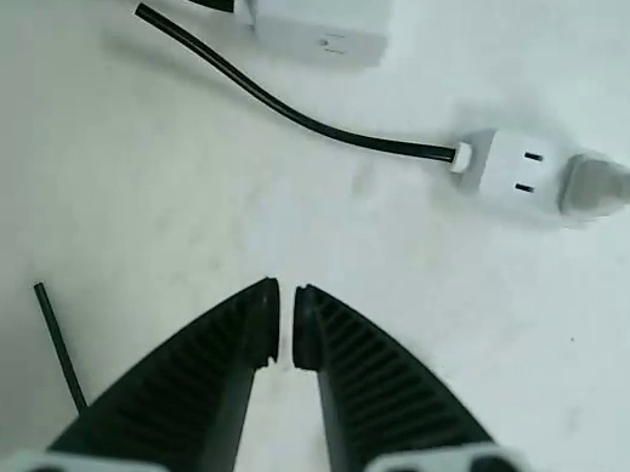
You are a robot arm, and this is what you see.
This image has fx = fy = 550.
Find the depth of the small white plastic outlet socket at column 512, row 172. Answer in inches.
Approx. 8.0 inches
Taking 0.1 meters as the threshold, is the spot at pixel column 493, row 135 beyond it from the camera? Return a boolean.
True
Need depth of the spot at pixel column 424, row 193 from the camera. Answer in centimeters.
Approx. 22.3 centimeters
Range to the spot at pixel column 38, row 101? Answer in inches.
Approx. 8.4 inches
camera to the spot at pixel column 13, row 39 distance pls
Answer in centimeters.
Approx. 21.0 centimeters
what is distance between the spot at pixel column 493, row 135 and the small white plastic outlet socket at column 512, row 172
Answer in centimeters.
Approx. 1.6 centimeters
